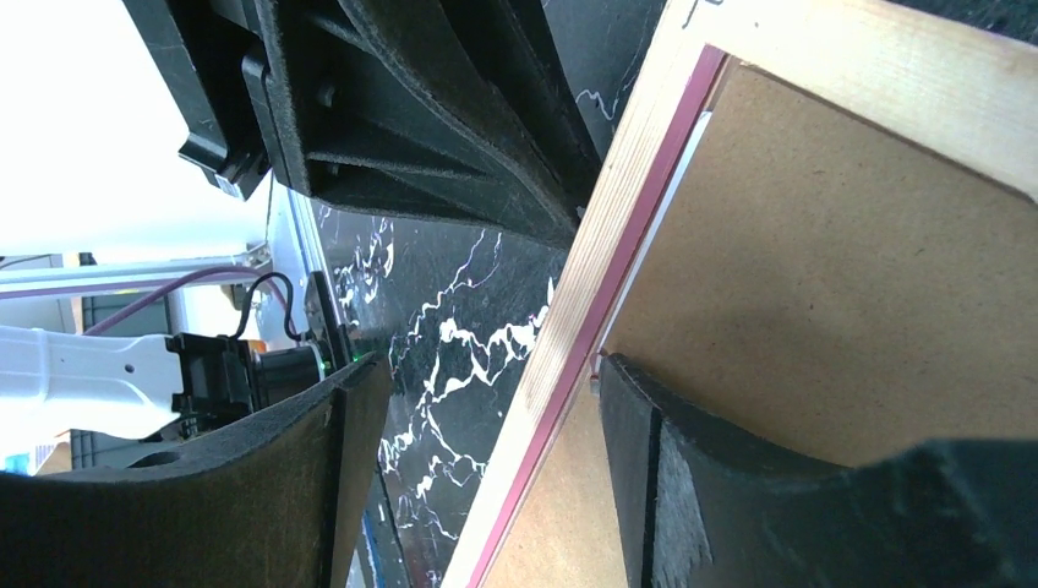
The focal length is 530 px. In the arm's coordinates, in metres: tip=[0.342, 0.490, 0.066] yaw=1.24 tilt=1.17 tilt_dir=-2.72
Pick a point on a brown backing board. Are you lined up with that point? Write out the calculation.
Brown backing board: at (830, 309)
Going straight down, the gripper lands at: (558, 351)
Gap right in the image ≈ 0.075 m
Gap up in the image ≈ 0.022 m
Image right, in the arm's axes = (cos(yaw), sin(yaw)) = (cos(1.24), sin(1.24)) = (0.325, 0.946)
Image up, in the arm's axes = (-sin(yaw), cos(yaw)) = (-0.946, 0.325)
Move = gap right × image right + gap up × image up = 0.075 × (0.325, 0.946) + 0.022 × (-0.946, 0.325) = (0.004, 0.078) m
Goal = tip + move = (0.342, 0.490) + (0.004, 0.078) = (0.346, 0.568) m
Length of the move = √(0.004² + 0.078²) = 0.078 m
Lined up (within 0.02 m)? 0.078 ≥ 0.02, so no
